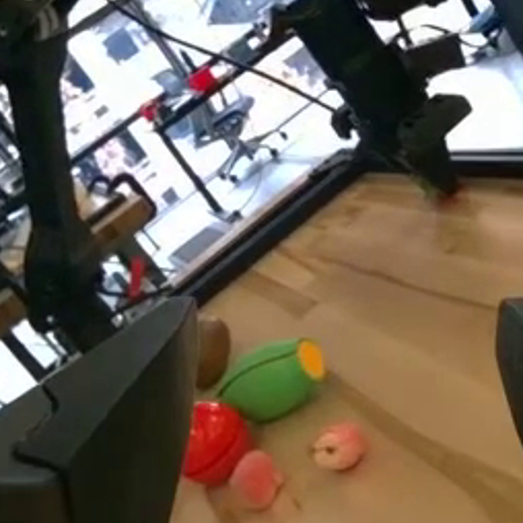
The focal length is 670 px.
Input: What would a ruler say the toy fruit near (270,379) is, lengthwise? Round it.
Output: The overall length of the toy fruit near (270,379) works out to 7 cm.
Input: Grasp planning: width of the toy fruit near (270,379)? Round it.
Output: The width of the toy fruit near (270,379) is 4 cm.
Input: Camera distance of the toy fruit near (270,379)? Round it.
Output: The distance between the lens and the toy fruit near (270,379) is 46 cm.
